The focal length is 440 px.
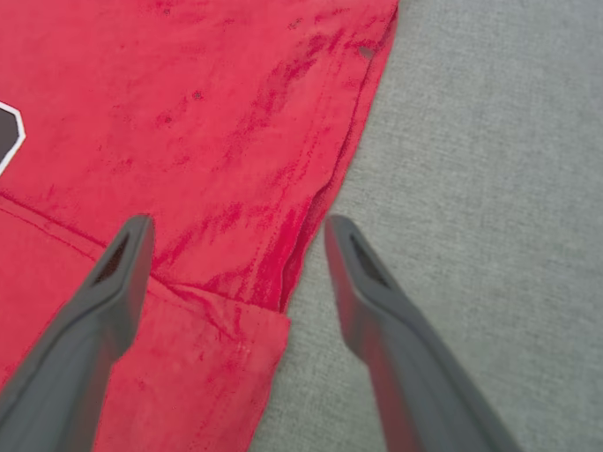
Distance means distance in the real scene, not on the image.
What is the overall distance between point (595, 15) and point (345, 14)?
13.9 centimetres

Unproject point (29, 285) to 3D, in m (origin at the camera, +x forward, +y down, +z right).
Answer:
(0.165, 0.025, -0.113)

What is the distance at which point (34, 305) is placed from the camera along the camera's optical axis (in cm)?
16.3

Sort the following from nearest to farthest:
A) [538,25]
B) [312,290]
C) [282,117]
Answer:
[312,290]
[282,117]
[538,25]

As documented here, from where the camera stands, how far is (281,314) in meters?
0.17

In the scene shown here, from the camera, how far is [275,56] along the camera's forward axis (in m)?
0.21

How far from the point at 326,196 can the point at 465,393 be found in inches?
4.88

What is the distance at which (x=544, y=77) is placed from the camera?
8.91 inches

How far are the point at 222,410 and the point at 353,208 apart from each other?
0.313 ft

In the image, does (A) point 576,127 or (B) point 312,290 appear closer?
(B) point 312,290

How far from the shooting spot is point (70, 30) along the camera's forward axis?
0.21 m

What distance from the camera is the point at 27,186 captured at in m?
0.18

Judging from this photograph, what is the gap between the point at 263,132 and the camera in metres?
0.20

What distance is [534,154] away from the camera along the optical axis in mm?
208

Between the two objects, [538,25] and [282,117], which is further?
[538,25]

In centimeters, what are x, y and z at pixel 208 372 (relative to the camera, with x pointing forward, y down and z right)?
(16.0, 5.5, -3.5)

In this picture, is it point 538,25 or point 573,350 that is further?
point 538,25

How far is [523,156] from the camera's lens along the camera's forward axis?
0.21m

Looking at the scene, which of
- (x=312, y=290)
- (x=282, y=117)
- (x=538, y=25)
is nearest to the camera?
(x=312, y=290)

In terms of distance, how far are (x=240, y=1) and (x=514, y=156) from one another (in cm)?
15.9

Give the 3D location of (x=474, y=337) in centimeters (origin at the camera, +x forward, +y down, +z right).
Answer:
(17.6, 4.2, 6.4)

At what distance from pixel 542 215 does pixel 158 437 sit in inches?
7.01

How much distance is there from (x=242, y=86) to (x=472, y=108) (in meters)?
0.11
